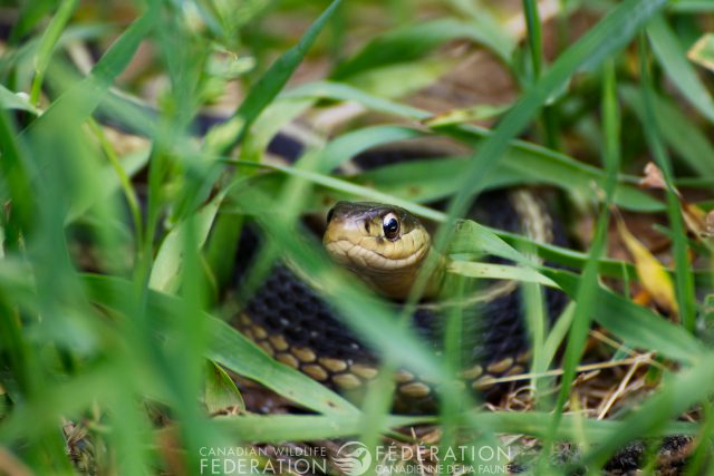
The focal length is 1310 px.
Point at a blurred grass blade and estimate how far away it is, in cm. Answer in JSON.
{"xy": [673, 200], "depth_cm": 19.9}
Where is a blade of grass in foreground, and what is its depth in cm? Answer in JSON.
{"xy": [592, 256], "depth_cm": 17.1}
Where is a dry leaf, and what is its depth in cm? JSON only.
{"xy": [649, 271], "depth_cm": 21.1}
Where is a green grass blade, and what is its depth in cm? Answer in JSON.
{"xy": [229, 347], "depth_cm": 18.8}
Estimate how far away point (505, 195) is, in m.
0.251
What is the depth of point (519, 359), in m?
0.218
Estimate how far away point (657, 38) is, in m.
0.237
